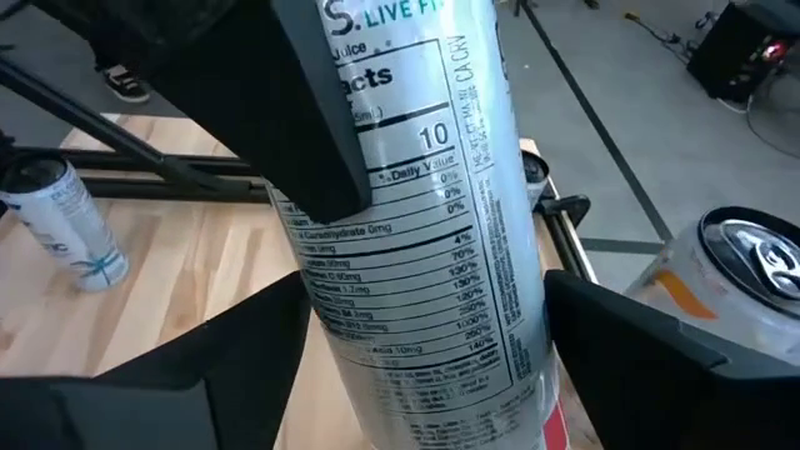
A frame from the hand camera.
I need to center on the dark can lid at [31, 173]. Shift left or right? Left
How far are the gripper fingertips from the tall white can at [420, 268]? 3.5 cm
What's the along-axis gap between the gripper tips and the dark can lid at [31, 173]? 25.0 cm
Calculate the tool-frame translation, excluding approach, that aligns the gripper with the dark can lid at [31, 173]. 33.3 cm left / 2.9 cm down
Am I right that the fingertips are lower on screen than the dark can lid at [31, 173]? Yes
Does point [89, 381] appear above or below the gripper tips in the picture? Below
